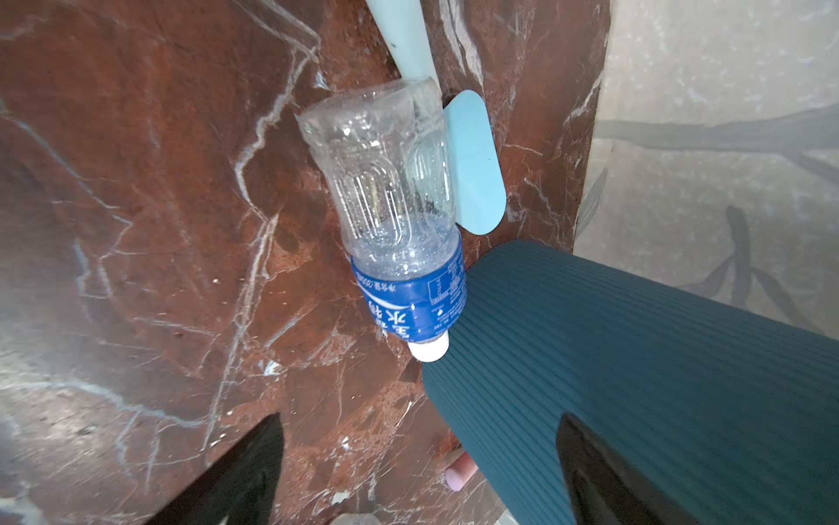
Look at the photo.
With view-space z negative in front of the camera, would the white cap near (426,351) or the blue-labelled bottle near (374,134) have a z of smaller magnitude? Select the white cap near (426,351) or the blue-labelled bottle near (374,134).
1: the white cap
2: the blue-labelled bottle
2
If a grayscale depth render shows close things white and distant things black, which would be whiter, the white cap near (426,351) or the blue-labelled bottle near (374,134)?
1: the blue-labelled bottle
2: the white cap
1
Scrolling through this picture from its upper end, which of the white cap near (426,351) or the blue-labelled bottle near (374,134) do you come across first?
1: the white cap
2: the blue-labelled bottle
2
